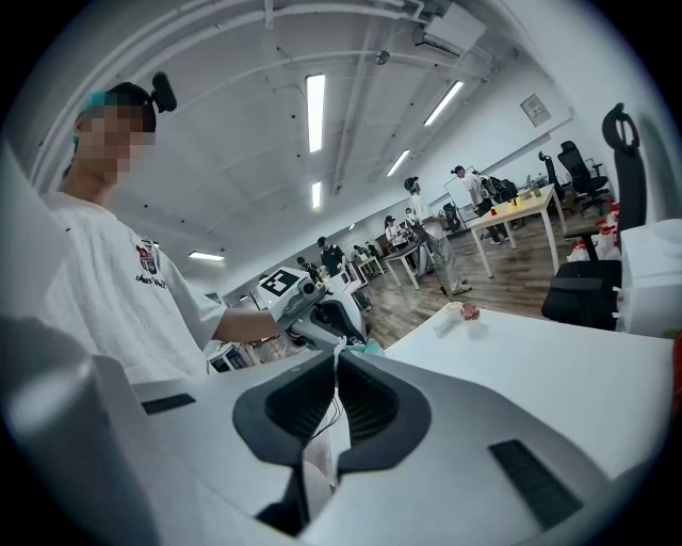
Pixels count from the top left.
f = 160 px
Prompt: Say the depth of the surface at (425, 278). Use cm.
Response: 315.0 cm.

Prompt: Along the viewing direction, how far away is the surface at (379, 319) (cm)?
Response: 265.4 cm.

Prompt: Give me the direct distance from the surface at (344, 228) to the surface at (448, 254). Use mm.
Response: 3802 mm.

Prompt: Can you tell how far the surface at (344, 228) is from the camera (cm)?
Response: 542.7 cm.

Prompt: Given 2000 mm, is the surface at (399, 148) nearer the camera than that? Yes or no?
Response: No.

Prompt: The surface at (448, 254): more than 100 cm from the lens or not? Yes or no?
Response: Yes.

